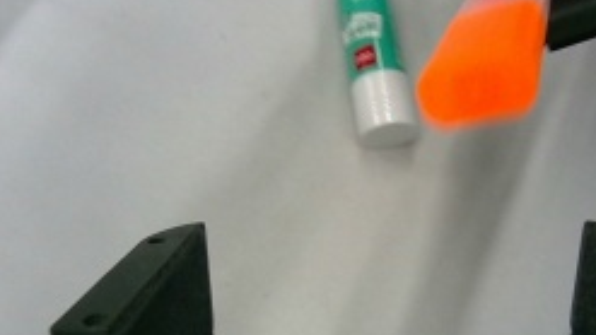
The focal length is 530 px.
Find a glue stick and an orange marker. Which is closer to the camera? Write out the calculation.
Glue stick: at (382, 90), depth ≈ 22.1 cm
Orange marker: at (478, 85), depth ≈ 13.8 cm
Compare the depths: 13.8 < 22.1
Answer: orange marker
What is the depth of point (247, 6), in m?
0.256
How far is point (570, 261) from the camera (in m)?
0.235
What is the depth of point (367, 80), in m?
0.224
